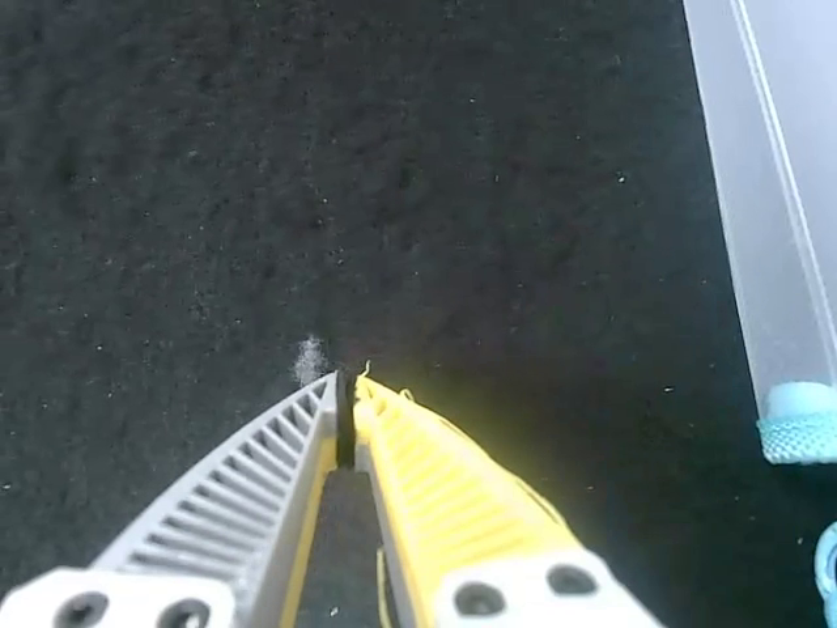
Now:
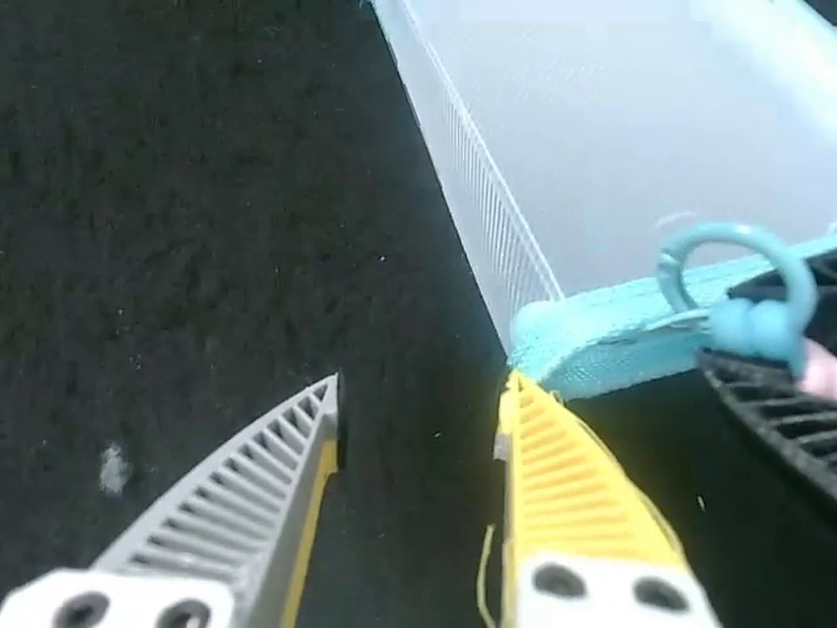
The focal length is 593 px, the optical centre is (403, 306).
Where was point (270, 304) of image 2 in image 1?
[487, 216]
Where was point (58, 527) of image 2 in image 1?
[248, 411]
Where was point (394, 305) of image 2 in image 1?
[633, 237]
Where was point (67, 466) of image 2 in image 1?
[262, 351]
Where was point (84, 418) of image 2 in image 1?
[283, 305]
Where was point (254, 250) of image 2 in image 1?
[475, 154]
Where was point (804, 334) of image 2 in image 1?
out of view
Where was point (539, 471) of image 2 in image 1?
on the gripper
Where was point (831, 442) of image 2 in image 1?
on the gripper
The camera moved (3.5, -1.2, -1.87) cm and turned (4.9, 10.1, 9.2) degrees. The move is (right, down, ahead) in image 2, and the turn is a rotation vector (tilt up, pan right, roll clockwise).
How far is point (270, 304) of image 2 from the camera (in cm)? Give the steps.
Same point in image 1: (487, 216)
Lens distortion: small
Corrected for the turn = (487, 216) rotated by (-4.9, -10.1, -9.2) degrees = (371, 264)
Parallax in x = 371 − 270 = 101 px
Pixels from centre = 371 − 403 = -32 px
Depth = (focal length × move right − pixels from centre × move ahead) ÷ parallax = (593 × 3.5 − (-32) × (-1.87)) ÷ 101 = (2075.5 − 59.84) ÷ 101 = 2015.66 ÷ 101 = 20.0 cm
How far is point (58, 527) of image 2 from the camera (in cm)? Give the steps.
Same point in image 1: (248, 411)
Lens distortion: small
Corrected for the turn = (248, 411) rotated by (-4.9, -10.1, -9.2) degrees = (151, 507)
Parallax in x = 151 − 58 = 93 px
Pixels from centre = 151 − 403 = -252 px
Depth = (focal length × move right − pixels from centre × move ahead) ÷ parallax = (593 × 3.5 − (-252) × (-1.87)) ÷ 93 = (2075.5 − 471.24) ÷ 93 = 1604.26 ÷ 93 = 17.3 cm
